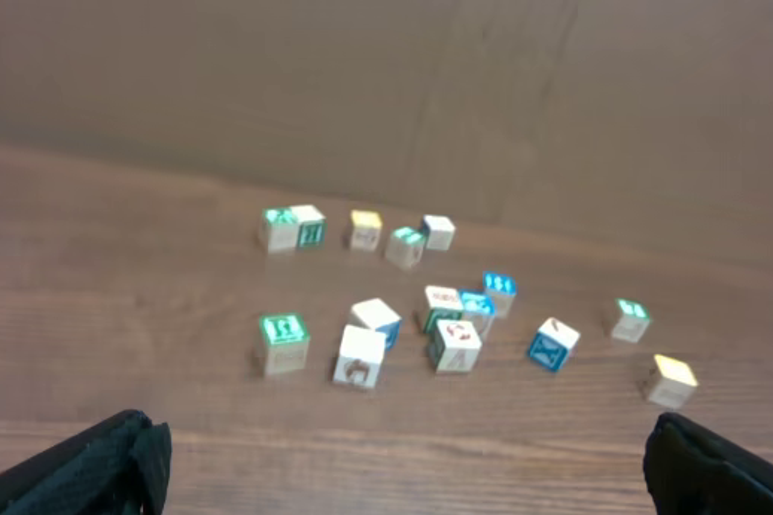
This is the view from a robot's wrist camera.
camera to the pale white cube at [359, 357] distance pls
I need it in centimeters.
33.8 centimeters
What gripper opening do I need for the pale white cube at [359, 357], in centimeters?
3.1 centimeters
